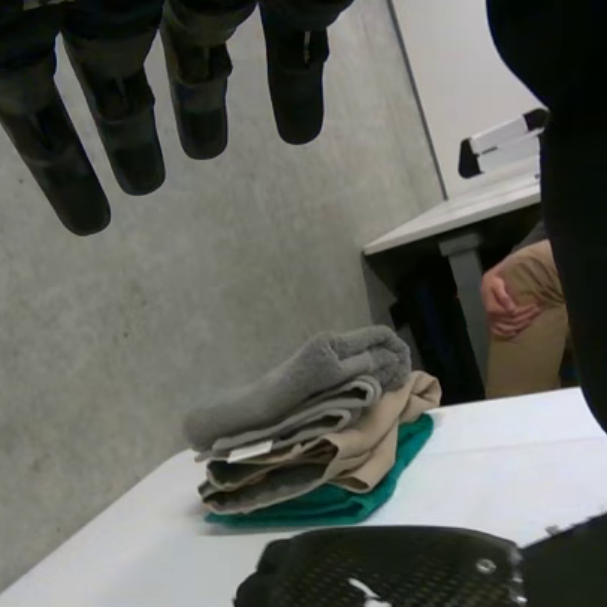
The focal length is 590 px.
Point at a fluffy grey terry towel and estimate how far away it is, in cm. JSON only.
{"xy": [332, 358], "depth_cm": 53.8}
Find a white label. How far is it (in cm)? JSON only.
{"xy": [256, 449], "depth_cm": 56.1}
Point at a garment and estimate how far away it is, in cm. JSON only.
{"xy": [355, 456], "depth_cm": 53.9}
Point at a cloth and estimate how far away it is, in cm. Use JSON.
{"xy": [329, 504], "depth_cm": 55.8}
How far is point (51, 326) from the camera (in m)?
0.81
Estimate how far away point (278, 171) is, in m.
1.43
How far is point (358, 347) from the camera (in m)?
0.57
